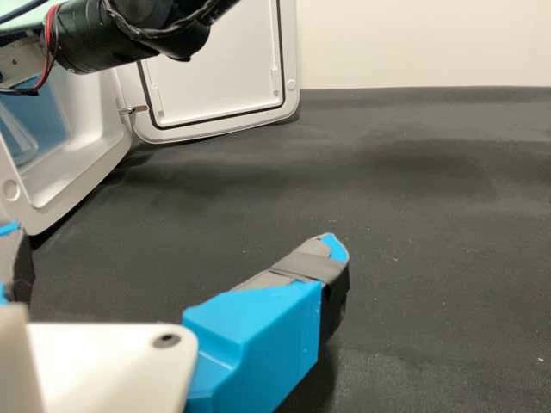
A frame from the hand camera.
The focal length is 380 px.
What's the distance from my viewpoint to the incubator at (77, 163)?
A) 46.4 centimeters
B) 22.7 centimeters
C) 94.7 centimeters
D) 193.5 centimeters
A

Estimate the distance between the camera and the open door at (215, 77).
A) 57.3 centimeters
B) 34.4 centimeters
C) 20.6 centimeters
A

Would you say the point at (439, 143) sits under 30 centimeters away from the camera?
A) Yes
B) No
B

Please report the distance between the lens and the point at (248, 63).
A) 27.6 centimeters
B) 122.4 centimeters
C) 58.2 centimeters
C

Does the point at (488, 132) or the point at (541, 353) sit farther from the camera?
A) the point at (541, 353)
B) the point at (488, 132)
B

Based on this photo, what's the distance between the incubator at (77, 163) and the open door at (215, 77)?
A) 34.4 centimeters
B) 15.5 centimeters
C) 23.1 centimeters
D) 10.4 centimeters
C

